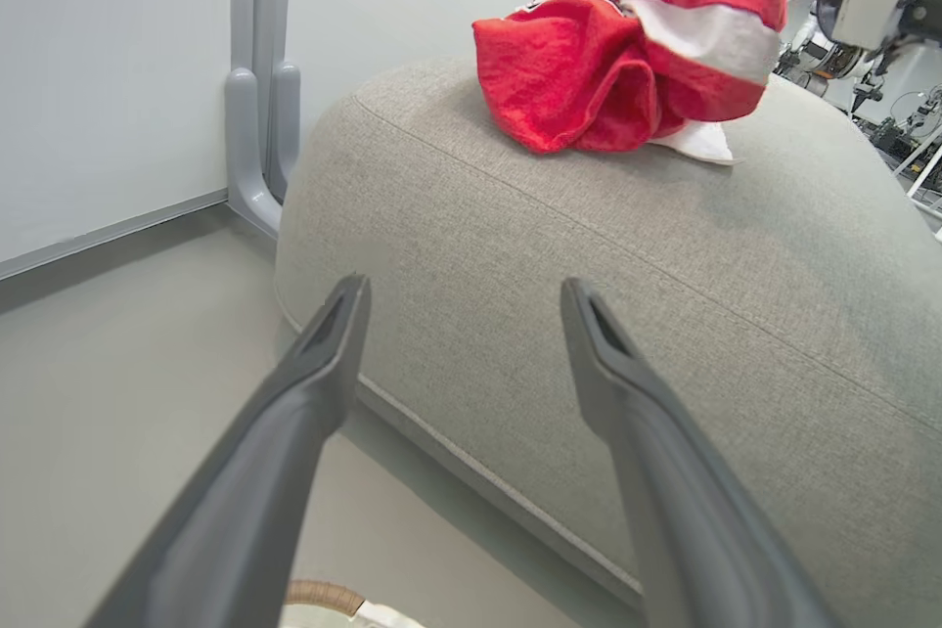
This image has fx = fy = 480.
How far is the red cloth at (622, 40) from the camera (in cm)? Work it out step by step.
Actual span ≈ 18.2 cm
Endpoints: (477, 44), (778, 36)
Span in the image = √((778 - 477)² + (44 - 36)²) = 301 px
Depth = focal length × actual span / span in the image = 480 × 18.2 / 301 = 29.0 cm
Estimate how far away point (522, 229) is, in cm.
31.4
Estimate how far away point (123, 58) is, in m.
0.467
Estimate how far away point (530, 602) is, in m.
0.451
